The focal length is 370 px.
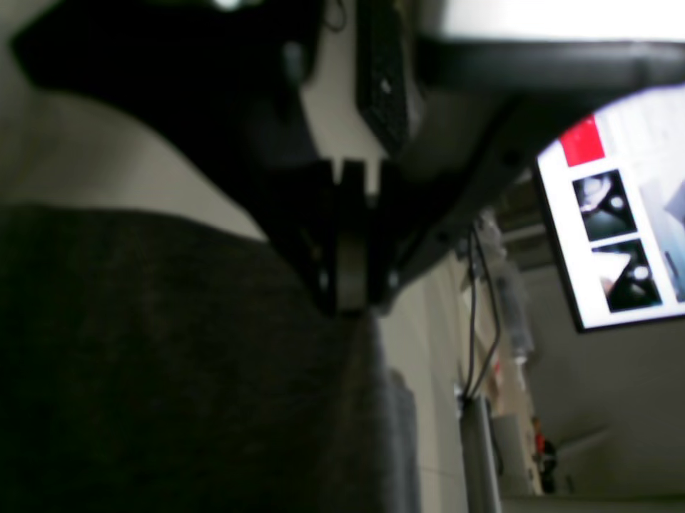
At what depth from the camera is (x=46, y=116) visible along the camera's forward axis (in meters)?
0.16

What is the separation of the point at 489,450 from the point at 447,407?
8.8 centimetres

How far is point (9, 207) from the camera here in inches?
5.30

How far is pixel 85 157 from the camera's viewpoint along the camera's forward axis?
16.5cm

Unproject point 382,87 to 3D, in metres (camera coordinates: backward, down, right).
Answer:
(-0.529, -0.244, 0.056)

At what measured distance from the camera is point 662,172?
0.55 meters

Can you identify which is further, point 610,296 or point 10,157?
point 610,296

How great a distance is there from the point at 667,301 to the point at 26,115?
2.355ft

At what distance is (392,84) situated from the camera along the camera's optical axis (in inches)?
22.72

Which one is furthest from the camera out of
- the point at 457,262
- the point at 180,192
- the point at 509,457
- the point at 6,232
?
the point at 457,262

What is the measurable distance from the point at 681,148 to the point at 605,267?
0.666 ft

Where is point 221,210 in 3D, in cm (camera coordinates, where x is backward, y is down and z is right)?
(-22.2, -2.7, -7.2)

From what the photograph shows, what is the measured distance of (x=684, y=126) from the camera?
1.776 feet

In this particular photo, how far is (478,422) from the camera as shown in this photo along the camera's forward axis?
0.54 metres

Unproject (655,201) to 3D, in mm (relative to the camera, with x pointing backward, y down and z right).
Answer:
(-551, -82, 471)

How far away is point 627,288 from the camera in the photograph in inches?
21.97

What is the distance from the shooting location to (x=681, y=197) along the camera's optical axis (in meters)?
0.54

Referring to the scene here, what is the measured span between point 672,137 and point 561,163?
0.473 feet

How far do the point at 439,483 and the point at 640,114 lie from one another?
0.61m

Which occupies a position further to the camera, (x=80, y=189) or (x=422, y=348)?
(x=422, y=348)

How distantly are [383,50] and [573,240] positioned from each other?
1.420 ft

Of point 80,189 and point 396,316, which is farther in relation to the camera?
point 396,316

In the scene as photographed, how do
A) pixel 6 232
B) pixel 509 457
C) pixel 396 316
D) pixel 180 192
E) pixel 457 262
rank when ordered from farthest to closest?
1. pixel 457 262
2. pixel 509 457
3. pixel 396 316
4. pixel 180 192
5. pixel 6 232
